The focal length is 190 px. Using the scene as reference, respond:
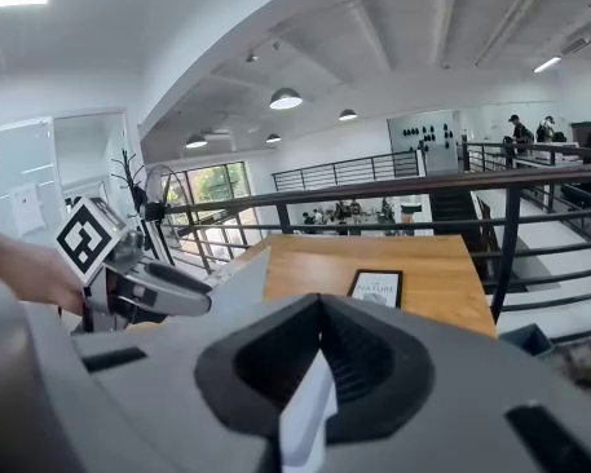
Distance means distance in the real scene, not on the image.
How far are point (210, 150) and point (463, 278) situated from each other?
6.358 meters

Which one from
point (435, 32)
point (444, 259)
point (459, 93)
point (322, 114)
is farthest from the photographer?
point (322, 114)

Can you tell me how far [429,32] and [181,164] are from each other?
7.056 meters

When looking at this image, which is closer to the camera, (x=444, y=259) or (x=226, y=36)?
(x=444, y=259)

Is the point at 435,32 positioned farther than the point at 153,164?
No

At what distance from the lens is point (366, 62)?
11.790ft

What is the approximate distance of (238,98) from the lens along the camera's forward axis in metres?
4.610

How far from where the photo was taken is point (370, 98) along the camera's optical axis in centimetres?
492.5

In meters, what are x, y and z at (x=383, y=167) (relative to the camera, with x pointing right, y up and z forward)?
(3.009, 2.336, 5.980)

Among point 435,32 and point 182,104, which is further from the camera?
point 182,104

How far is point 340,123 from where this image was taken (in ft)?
19.241

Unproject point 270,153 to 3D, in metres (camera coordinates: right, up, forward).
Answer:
(-1.101, 3.455, 7.741)

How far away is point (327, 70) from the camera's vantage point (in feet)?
12.707

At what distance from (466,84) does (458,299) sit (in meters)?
6.962

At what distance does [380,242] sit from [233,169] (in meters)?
7.702

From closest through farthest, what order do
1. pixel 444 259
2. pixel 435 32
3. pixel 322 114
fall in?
pixel 444 259 → pixel 435 32 → pixel 322 114

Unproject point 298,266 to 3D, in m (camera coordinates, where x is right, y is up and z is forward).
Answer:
(0.009, -0.122, 0.796)

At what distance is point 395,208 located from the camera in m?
6.364

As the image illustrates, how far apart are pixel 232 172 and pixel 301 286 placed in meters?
7.688

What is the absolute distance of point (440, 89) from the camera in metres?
3.771

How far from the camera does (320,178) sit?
23.765 ft

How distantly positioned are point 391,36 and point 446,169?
510.1 centimetres

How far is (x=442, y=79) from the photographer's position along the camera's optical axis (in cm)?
356.2
